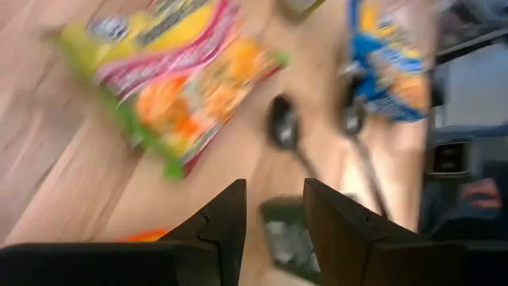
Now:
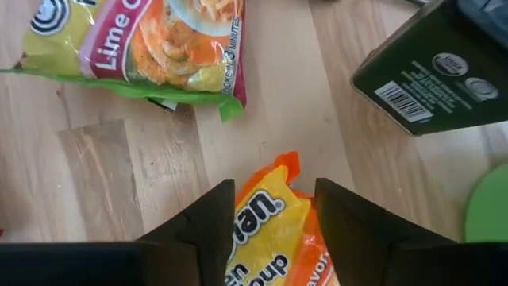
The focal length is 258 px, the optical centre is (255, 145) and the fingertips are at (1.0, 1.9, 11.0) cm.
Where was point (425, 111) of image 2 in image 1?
[289, 255]
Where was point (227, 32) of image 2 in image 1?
[208, 128]
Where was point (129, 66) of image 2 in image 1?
[132, 97]
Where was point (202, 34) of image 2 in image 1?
[193, 116]
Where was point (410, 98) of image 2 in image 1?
[286, 240]
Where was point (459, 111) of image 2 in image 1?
[303, 269]
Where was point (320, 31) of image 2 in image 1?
[260, 162]
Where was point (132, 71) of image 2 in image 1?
[131, 101]
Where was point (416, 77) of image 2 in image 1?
[295, 230]
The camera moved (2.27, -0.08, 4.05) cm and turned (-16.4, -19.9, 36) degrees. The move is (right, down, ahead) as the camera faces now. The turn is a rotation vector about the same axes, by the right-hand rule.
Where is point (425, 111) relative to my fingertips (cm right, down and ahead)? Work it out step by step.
Match in image 1: (289, 255)
Lens distortion: small
Without the rotation = (289, 255) rotated by (16.4, 19.9, -36) degrees = (421, 117)
Shift in y = 117 - 111 = 6 px, too small to triangulate
Depth by eye ~ 13.6 cm
Right of the camera = (x - centre x) * depth / focal length = (425 - 255) * 13.6 / 258 = 9.0 cm
Down from the camera = (y - centre y) * depth / focal length = (111 - 145) * 13.6 / 258 = -1.8 cm
Offset = (right, down, depth) - fingertips = (9.0, -1.8, 13.6) - (1.0, 1.9, 11.0) = (8.0, -3.7, 2.6) cm
Would the fingertips close on that exact spot? no
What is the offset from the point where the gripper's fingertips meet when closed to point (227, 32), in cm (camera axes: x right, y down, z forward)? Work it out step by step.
Match in image 1: (208, 128)
Lens distortion: small
Without the rotation = (208, 128) rotated by (16.4, 19.9, -36) degrees = (268, 60)
Shift in x = 268 - 227 = 41 px
Pixels from centre = 268 - 255 = 13 px
Depth = (focal length * move right - pixels from centre * move ahead) / shift = (258 * 2.27 - 13 * 4.05) / 41 = (585.66 - 52.65) / 41 = 533.01 / 41 = 13.0 cm
Right of the camera = (x - centre x) * depth / focal length = (227 - 255) * 13.0 / 258 = -1.4 cm
Down from the camera = (y - centre y) * depth / focal length = (32 - 145) * 13.0 / 258 = -5.7 cm
Offset = (right, down, depth) - fingertips = (-1.4, -5.7, 13.0) - (1.0, 1.9, 11.0) = (-2.4, -7.6, 2.0) cm
Would the fingertips close on that exact spot? no
